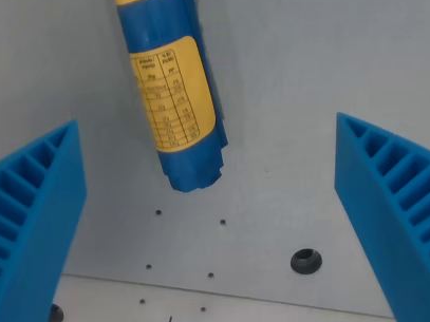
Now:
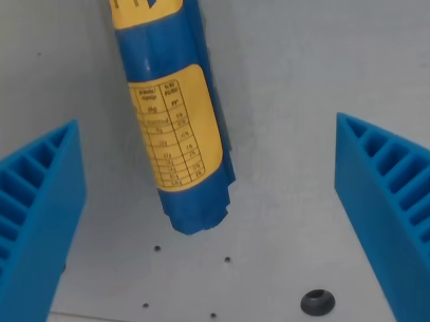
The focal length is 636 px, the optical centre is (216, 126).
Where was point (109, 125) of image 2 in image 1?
[112, 96]
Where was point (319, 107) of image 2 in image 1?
[302, 77]
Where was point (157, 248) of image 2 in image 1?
[158, 212]
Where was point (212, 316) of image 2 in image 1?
[210, 275]
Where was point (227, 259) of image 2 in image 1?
[222, 221]
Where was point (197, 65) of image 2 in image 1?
[190, 37]
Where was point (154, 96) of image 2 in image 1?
[153, 64]
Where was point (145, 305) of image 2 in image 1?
[148, 266]
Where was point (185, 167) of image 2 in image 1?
[181, 129]
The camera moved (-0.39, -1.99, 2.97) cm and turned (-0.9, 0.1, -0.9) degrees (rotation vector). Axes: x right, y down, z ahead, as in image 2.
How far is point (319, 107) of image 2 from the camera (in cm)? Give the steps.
Same point in image 1: (302, 77)
Lens distortion: small
Without the rotation = (302, 77) rotated by (0.9, -0.1, 0.9) degrees = (302, 68)
Shift in y = 68 − 107 = -39 px
Pixels from centre = 68 − 126 = -58 px
Depth = (focal length × move down − pixels from centre × move ahead) / shift = (636 × (-1.99) − (-58) × 2.97) / (-39) = (-1265.64 − (-172.26)) / (-39) = -1093.38 / (-39) = 28.0 cm
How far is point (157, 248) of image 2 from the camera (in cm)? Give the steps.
Same point in image 1: (158, 212)
Lens distortion: small
Without the rotation = (158, 212) rotated by (0.9, -0.1, 0.9) degrees = (156, 201)
Shift in y = 201 − 248 = -47 px
Pixels from centre = 201 − 126 = 75 px
Depth = (focal length × move down − pixels from centre × move ahead) / shift = (636 × (-1.99) − 75 × 2.97) / (-47) = (-1265.64 − 222.75) / (-47) = -1488.39 / (-47) = 31.7 cm
